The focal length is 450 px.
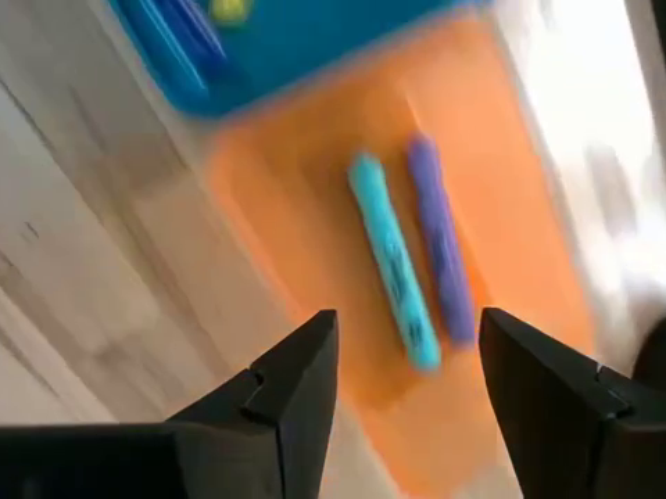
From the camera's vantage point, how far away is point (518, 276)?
0.942 ft

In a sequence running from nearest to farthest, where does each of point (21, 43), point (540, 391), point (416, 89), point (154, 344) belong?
point (540, 391)
point (21, 43)
point (154, 344)
point (416, 89)

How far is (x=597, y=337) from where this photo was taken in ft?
1.070

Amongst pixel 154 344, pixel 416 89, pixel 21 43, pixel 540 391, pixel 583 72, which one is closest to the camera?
pixel 540 391

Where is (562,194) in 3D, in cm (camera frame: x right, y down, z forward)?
(15.6, -3.7, 29.3)

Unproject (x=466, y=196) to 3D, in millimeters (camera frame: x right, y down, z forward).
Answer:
(80, -32, 262)

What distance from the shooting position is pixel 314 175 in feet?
0.760

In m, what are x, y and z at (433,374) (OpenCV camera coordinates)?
(0.064, 0.079, 0.279)

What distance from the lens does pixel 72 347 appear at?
207mm

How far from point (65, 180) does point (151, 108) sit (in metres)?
0.046

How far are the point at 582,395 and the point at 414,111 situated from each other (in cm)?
20.7

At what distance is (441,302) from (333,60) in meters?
0.142

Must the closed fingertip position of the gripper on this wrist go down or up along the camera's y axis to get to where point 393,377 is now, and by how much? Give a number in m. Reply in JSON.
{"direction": "down", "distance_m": 0.059}

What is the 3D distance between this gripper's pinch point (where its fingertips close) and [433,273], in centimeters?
14.6

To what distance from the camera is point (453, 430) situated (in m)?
0.288

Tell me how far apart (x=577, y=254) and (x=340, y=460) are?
0.696 feet

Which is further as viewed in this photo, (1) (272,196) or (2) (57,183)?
(1) (272,196)

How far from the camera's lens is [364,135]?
0.238m

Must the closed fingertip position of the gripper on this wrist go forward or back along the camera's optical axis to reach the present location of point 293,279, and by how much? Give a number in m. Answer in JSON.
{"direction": "forward", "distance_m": 0.129}

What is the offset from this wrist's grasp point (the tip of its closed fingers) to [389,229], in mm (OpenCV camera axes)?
(9, -29, 121)

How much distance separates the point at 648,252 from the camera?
33.3cm

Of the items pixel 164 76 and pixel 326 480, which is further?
pixel 326 480

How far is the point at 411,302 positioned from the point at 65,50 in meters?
0.192

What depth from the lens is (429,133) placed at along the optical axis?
0.816 feet

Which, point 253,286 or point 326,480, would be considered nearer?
point 253,286

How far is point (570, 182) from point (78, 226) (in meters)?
0.288

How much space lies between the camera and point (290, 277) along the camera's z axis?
0.236 metres
